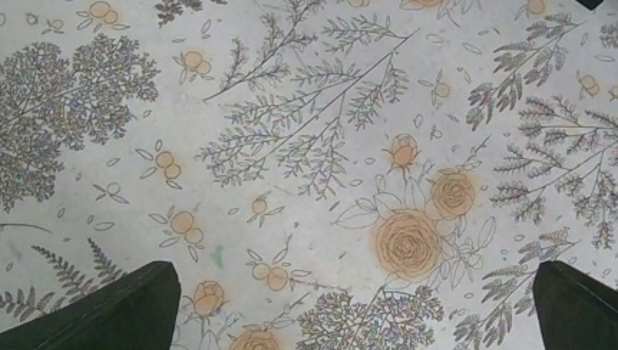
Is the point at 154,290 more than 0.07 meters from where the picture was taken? yes
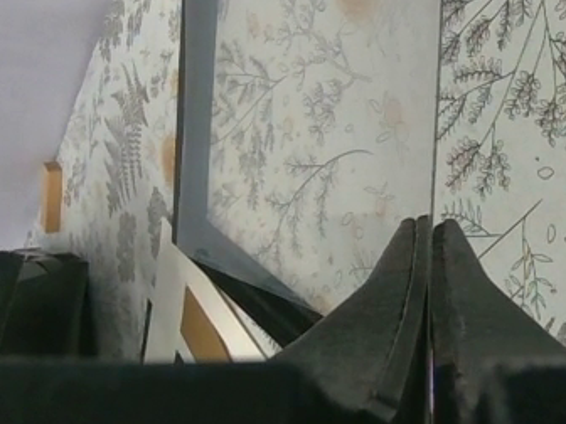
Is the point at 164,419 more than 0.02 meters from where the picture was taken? yes
